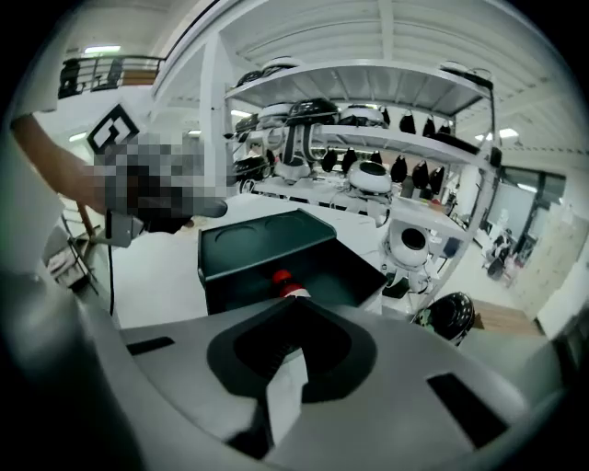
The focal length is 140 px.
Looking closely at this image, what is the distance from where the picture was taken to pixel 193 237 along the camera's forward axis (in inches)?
14.40

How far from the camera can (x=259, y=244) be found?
23.9cm

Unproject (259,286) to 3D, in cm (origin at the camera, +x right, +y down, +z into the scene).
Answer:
(-6.0, 9.5, 21.8)

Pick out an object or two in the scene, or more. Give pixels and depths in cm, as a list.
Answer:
- cap [278, 274]: 21.3 cm

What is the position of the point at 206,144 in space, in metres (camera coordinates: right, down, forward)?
(-0.852, -0.805, 1.074)

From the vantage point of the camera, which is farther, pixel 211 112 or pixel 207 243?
pixel 211 112

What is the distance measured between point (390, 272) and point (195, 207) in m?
1.114

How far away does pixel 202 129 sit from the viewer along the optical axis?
103.5cm

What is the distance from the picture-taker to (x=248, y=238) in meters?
0.250

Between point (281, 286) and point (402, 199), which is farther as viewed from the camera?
point (402, 199)

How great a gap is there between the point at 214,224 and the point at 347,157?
1.285m

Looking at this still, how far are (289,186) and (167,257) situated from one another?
3.114 feet

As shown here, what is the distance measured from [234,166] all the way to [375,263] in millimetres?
1335

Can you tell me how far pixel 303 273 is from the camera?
0.860 ft

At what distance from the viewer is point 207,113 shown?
923mm

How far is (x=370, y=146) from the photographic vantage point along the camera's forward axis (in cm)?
103.9

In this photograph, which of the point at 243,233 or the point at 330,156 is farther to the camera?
the point at 330,156

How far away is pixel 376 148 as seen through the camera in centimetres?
102.8
